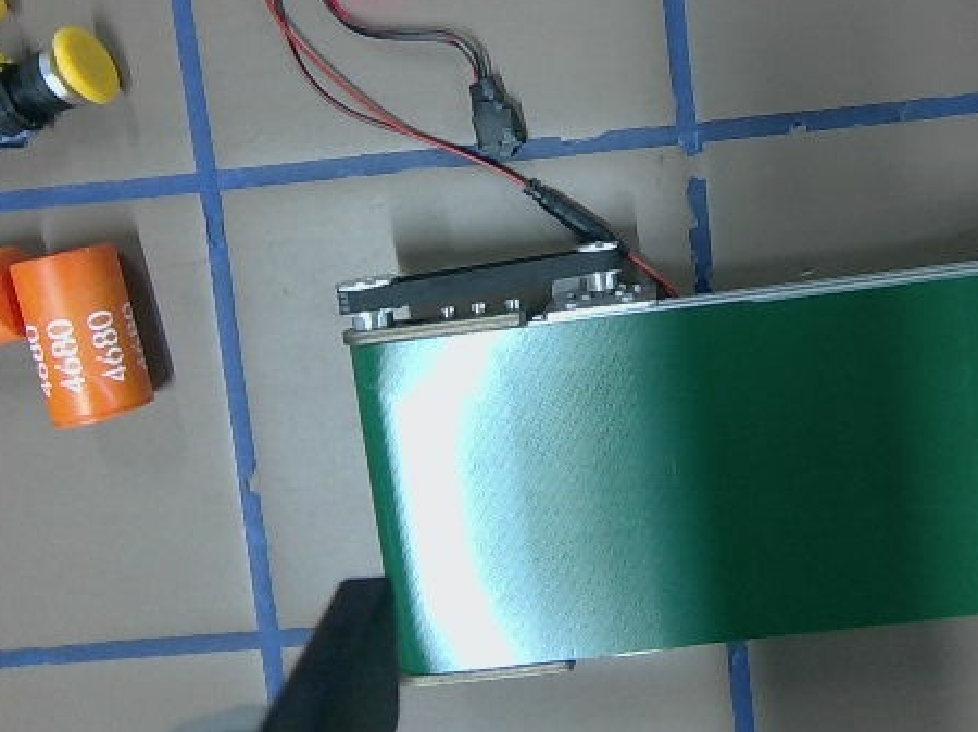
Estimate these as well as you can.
Q: Next: overall length of the orange cylinder at 72,294.
A: 81 mm.
Q: The orange cylinder at 72,294 is how far from the camera?
A: 474 mm.
